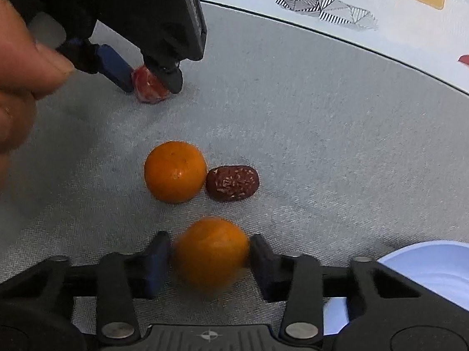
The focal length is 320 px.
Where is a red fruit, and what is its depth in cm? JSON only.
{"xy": [151, 90], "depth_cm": 22.7}
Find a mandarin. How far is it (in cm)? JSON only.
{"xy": [211, 254], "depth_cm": 12.8}
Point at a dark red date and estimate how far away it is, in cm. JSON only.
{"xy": [231, 182], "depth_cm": 18.7}
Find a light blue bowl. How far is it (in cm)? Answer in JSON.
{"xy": [463, 288], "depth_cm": 13.6}
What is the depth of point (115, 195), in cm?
19.9
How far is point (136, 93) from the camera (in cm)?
23.6
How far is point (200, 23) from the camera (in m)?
0.153
